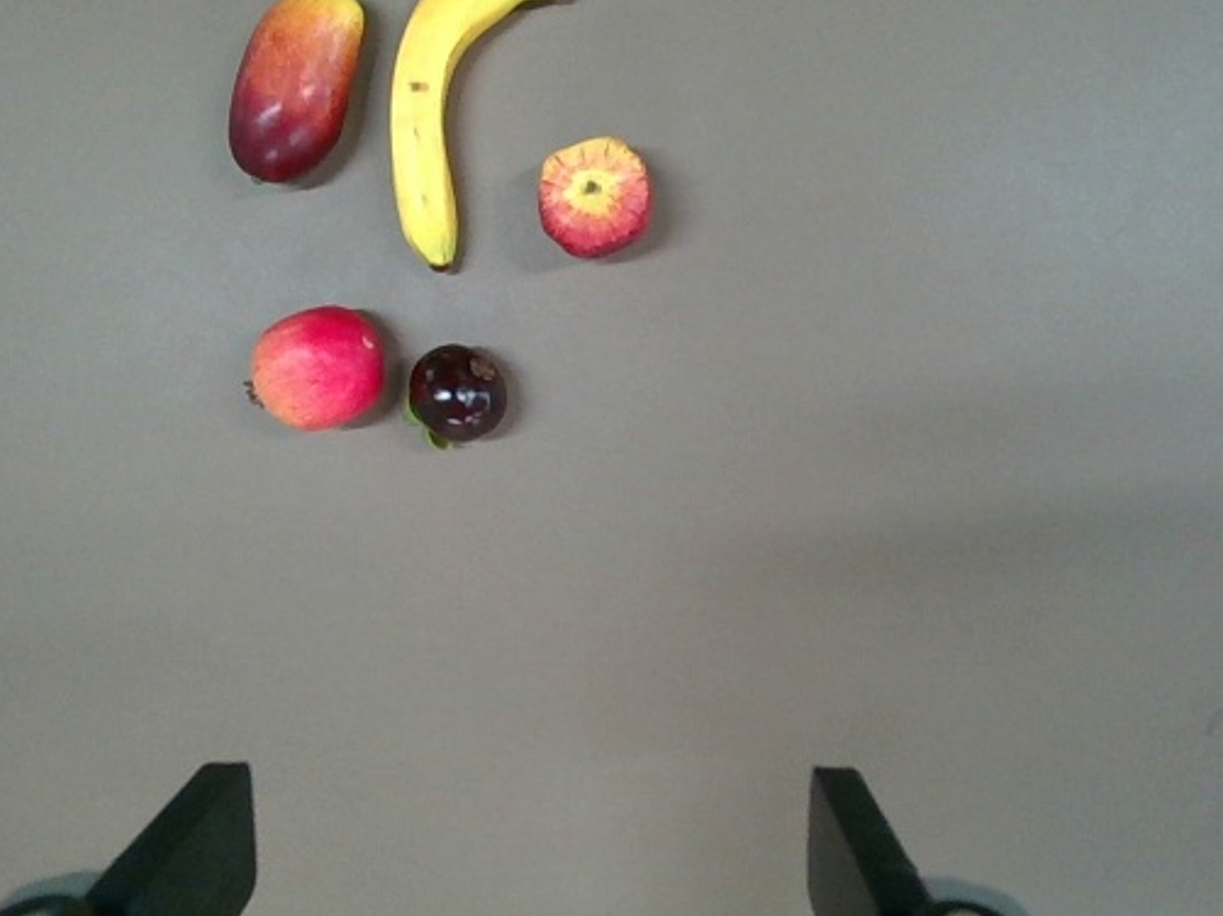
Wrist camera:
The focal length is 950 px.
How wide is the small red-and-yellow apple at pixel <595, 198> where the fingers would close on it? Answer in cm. About 6.5 centimeters, judging by the image.
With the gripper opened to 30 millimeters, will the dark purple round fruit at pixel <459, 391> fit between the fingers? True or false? False
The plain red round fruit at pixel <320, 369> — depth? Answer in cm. Looks like 56.0 centimeters.
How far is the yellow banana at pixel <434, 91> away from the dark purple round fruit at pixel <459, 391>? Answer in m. Looks like 0.179 meters.
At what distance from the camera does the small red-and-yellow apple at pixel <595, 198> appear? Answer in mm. It's 536 millimeters away.
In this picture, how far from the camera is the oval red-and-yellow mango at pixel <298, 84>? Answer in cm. Estimated at 54.9 centimeters.
